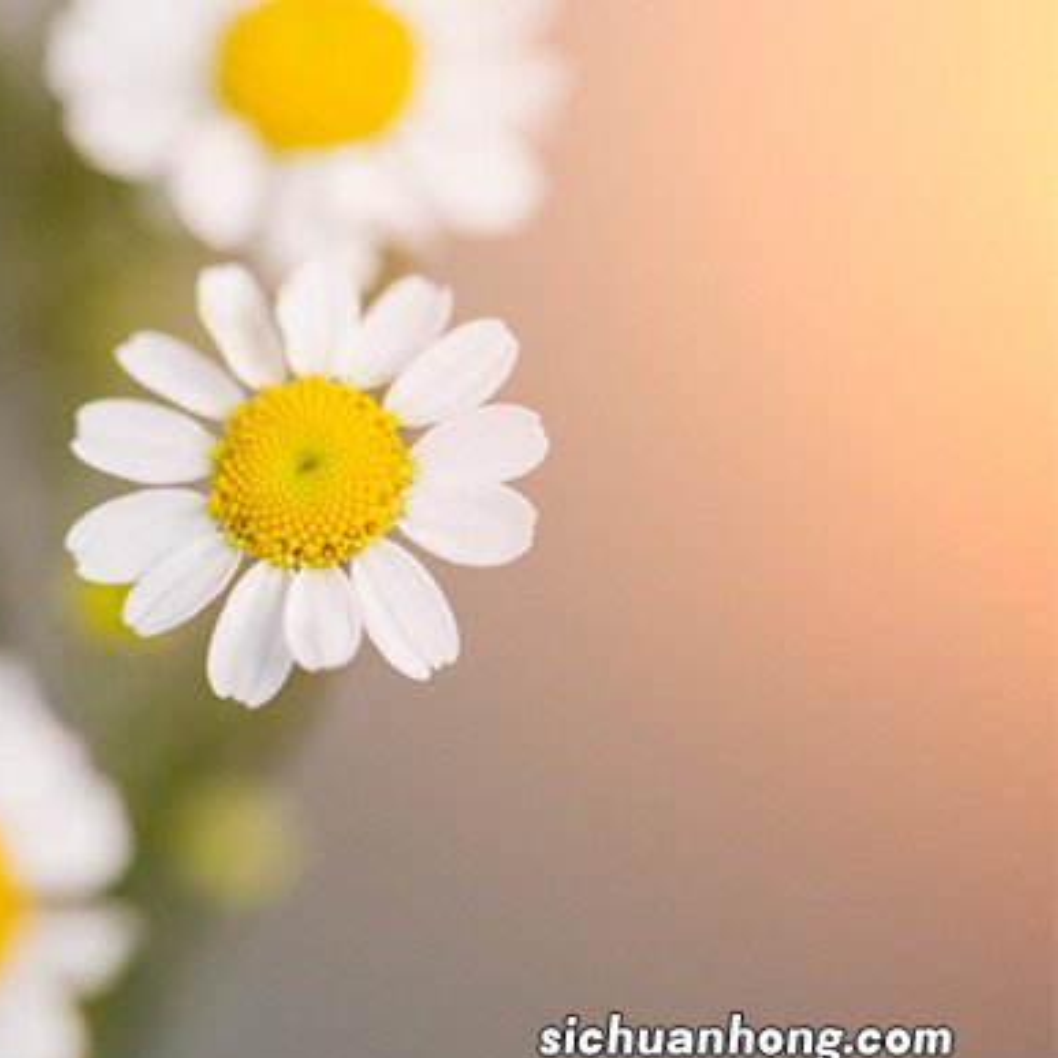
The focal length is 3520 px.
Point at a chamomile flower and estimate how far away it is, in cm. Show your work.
Pixel: (310, 477)
Opposite edges: (75, 564), (529, 411)
Span in the image = √((529 - 75)² + (564 - 411)²) = 479 px
Actual span ≈ 2.1 cm
Distance from the camera = focal length × actual span / span in the image = 3520 × 2.1 / 479 = 15.4 cm
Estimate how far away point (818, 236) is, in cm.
21.3
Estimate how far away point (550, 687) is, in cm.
21.8
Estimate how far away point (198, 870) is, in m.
0.201
